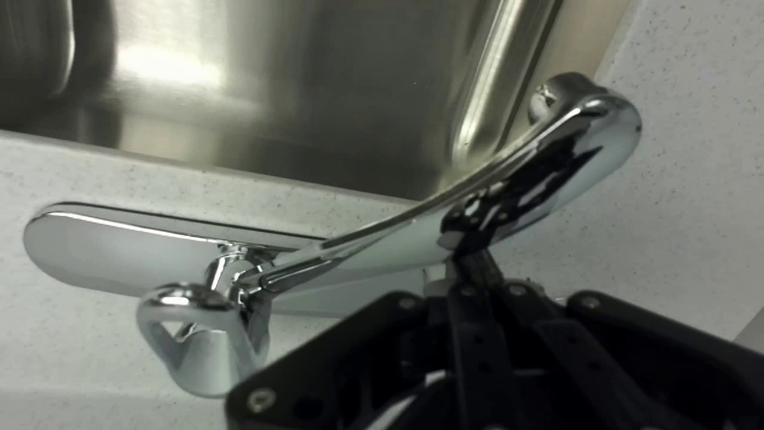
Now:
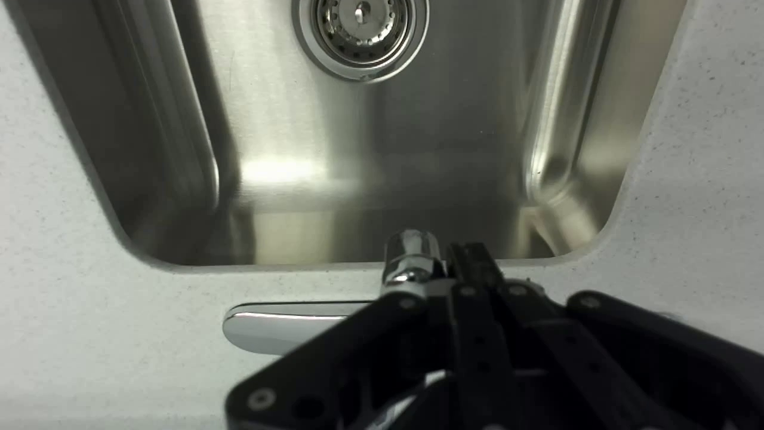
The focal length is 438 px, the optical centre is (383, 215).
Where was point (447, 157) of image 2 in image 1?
[373, 106]
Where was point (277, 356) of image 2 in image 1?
[104, 296]
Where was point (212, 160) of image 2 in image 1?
[69, 34]
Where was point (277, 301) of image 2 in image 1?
[121, 205]
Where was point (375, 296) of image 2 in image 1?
[262, 223]
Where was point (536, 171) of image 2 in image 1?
[464, 139]
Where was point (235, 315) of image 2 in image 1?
[47, 217]
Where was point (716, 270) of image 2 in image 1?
[636, 256]
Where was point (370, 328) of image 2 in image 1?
on the gripper
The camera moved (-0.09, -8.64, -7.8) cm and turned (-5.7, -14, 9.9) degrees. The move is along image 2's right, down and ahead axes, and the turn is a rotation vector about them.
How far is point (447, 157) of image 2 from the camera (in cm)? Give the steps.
Same point in image 1: (373, 106)
Lens distortion: small
Corrected for the turn = (373, 106) rotated by (5.7, 14, -9.9) degrees = (459, 50)
Disparity in y = 50 - 157 = -107 px
Pixels from centre = 50 - 215 = -165 px
Depth = (focal length * move down - pixels from centre * move ahead) / disparity = (438 * (-8.64) - (-165) * (-7.8)) / (-107) = (-3784.32 - 1287) / (-107) = -5071.32 / (-107) = 47.4 cm
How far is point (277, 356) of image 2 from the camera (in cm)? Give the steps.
Same point in image 1: (104, 296)
Lens distortion: small
Corrected for the turn = (104, 296) rotated by (5.7, 14, -9.9) degrees = (251, 278)
Disparity in y = 278 - 356 = -78 px
Pixels from centre = 278 - 215 = 63 px
Depth = (focal length * move down - pixels from centre * move ahead) / disparity = (438 * (-8.64) - 63 * (-7.8)) / (-78) = (-3784.32 - (-491.4)) / (-78) = -3292.92 / (-78) = 42.2 cm
